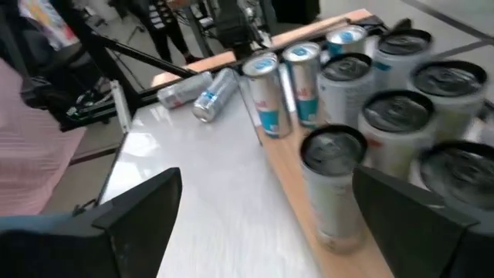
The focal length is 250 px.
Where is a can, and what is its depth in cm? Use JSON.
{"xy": [450, 81], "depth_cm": 21.5}
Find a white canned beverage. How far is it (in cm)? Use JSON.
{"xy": [398, 116], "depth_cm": 20.6}
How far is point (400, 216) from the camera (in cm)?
8.0
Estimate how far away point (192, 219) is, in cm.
43.6
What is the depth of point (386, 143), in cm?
20.4
